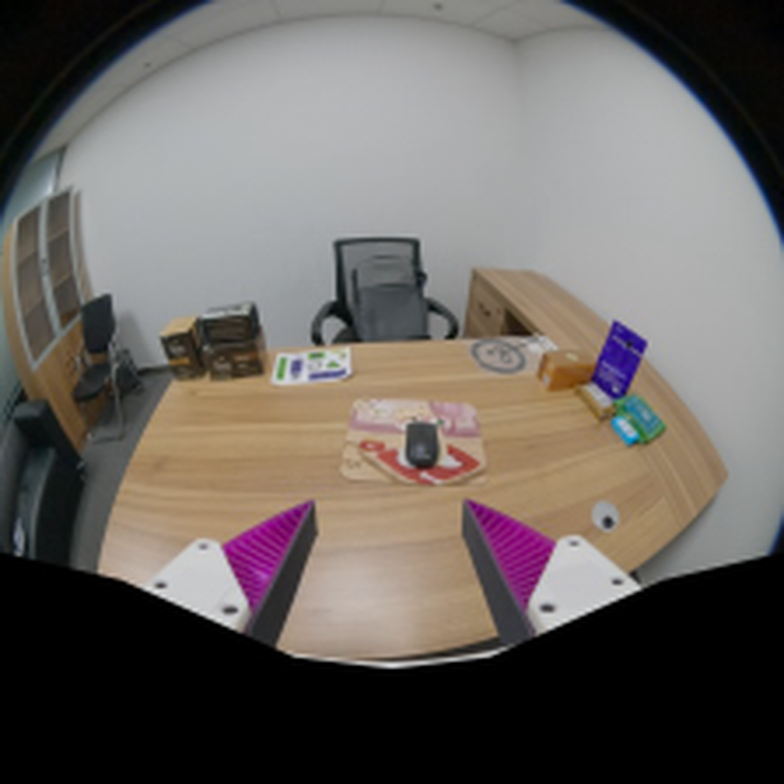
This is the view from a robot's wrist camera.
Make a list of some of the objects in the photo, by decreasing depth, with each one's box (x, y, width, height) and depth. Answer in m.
wooden cabinet: [462, 270, 77, 70], 1.343 m
gray backpack: [350, 256, 80, 87], 1.314 m
black office chair: [312, 238, 146, 108], 1.307 m
brown cardboard box: [539, 350, 56, 42], 0.664 m
brown cardboard box: [203, 329, 63, 53], 0.663 m
black cardboard box: [200, 301, 59, 45], 0.623 m
brown cardboard box: [161, 315, 42, 63], 0.615 m
green packet: [616, 396, 49, 48], 0.570 m
black computer mouse: [406, 420, 35, 49], 0.541 m

